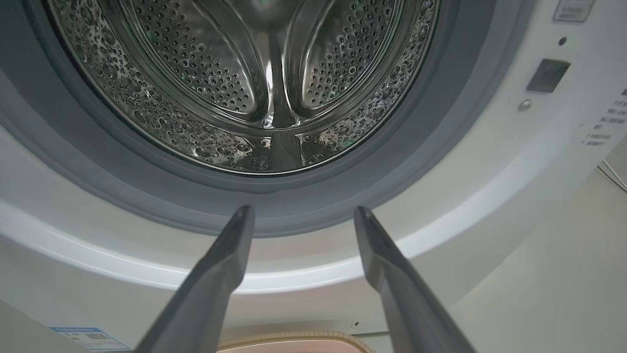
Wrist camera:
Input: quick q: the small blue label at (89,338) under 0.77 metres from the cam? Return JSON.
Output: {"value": true}
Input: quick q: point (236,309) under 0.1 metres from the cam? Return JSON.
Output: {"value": false}
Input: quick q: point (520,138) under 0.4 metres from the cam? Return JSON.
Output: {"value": true}
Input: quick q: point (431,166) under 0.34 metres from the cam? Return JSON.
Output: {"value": true}
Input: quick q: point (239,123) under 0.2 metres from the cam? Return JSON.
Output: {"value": false}
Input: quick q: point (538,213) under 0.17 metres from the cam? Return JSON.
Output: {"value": false}
